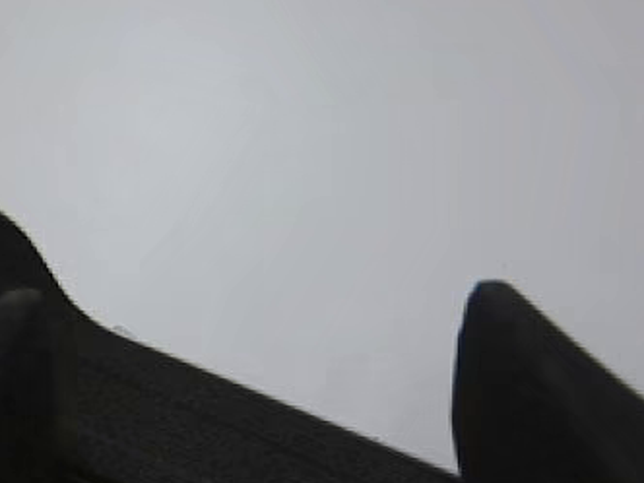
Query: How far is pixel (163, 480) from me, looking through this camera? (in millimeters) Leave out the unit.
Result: 986
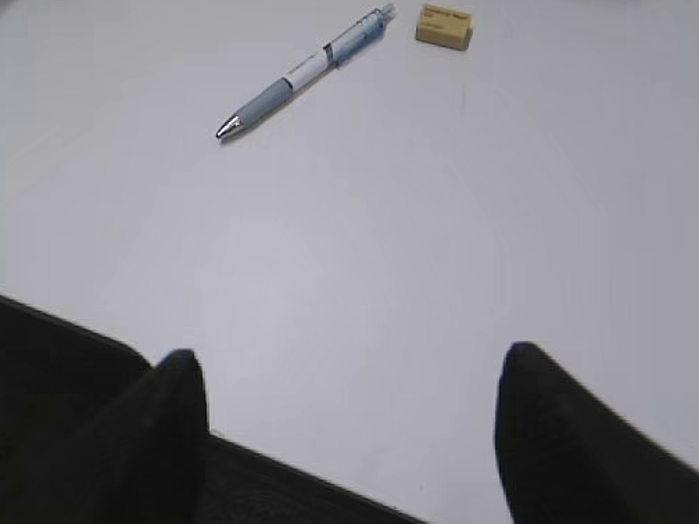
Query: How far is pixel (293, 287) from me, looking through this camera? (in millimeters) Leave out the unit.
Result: 354
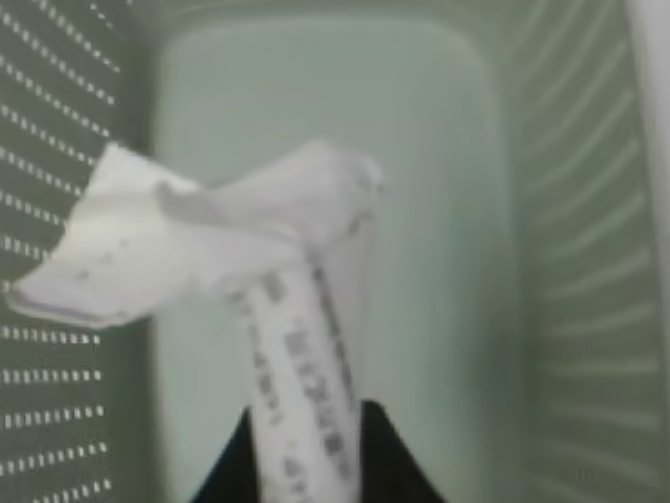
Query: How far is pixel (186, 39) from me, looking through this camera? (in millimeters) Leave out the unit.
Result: 283
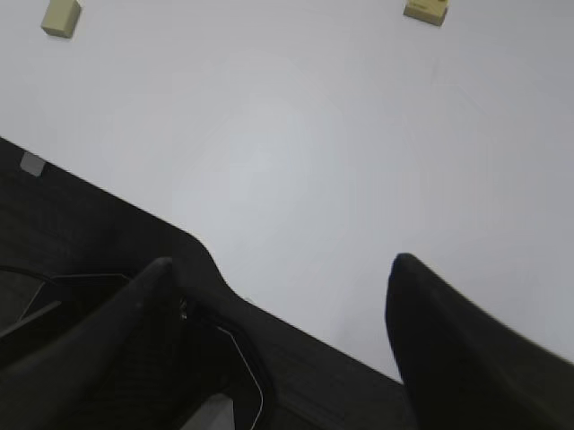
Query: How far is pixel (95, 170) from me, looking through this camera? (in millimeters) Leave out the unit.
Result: 350
